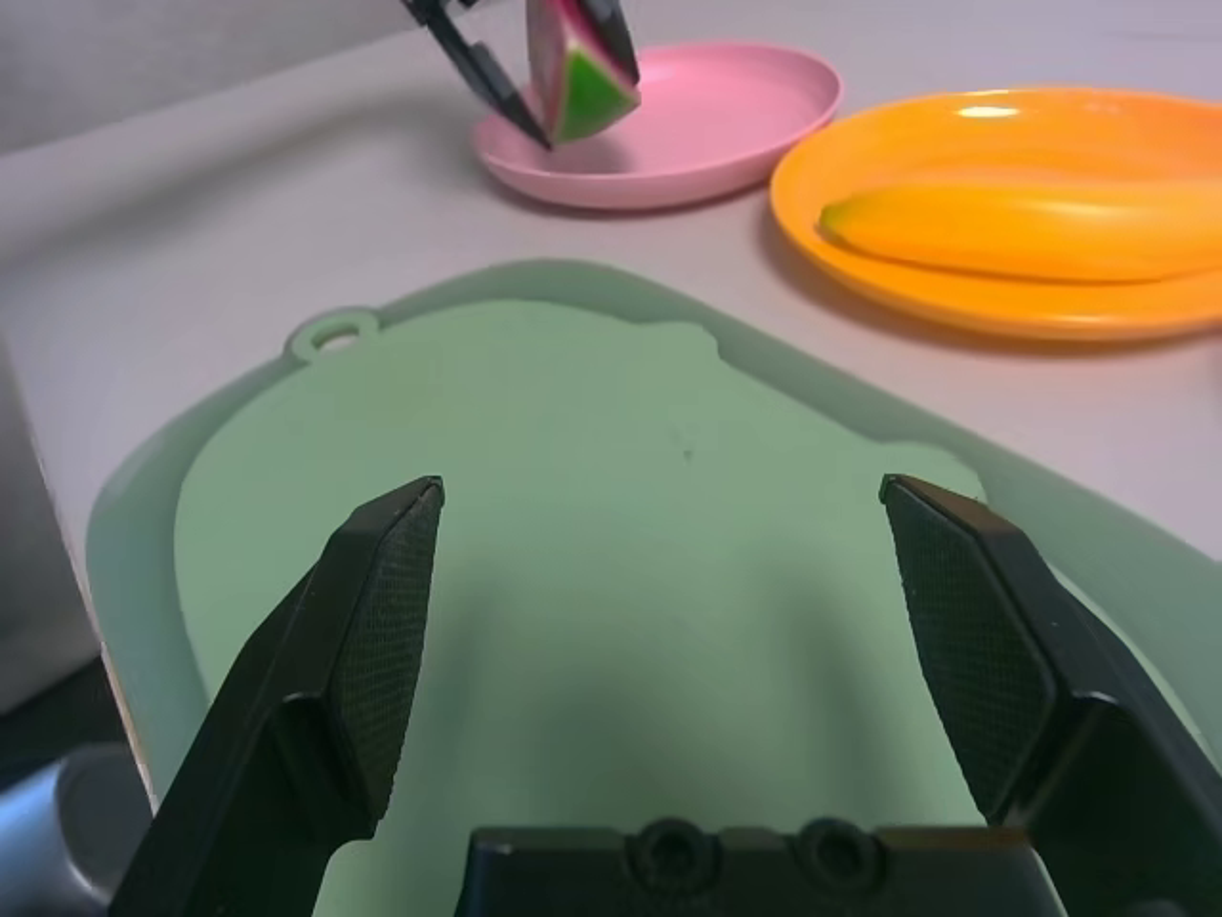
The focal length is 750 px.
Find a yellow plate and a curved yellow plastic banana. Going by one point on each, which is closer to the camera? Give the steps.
Yellow plate: at (1007, 132), depth ≈ 34.2 cm
Curved yellow plastic banana: at (1093, 230), depth ≈ 23.7 cm
Comparison: 23.7 < 34.2
Closer to the camera: curved yellow plastic banana
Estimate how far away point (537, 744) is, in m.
0.172
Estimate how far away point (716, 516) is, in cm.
21.3
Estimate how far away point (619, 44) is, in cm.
33.4
